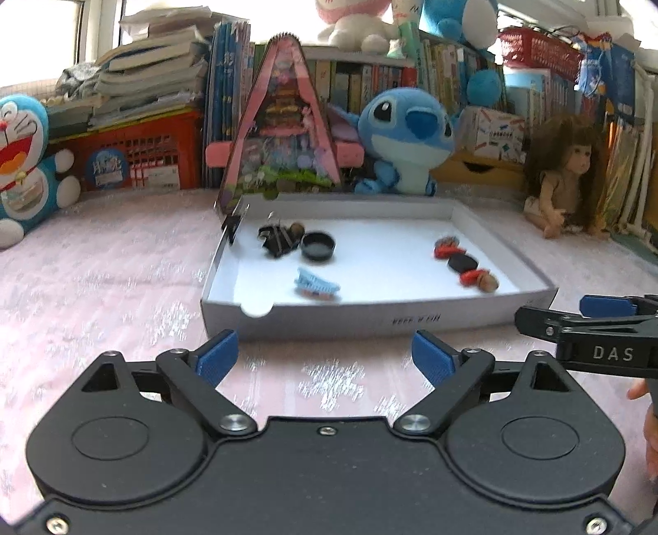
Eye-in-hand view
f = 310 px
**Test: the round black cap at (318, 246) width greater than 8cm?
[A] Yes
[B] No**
[B] No

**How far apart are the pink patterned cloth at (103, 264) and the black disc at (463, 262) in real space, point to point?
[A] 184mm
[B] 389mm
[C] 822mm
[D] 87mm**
[B] 389mm

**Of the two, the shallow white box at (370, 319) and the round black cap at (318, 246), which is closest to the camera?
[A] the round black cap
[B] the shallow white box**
[B] the shallow white box

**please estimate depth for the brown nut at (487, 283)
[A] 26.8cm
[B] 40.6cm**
[A] 26.8cm

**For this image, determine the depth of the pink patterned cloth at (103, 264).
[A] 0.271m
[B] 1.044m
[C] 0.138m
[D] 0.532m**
[A] 0.271m

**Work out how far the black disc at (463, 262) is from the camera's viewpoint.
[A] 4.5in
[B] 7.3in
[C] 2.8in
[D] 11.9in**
[D] 11.9in

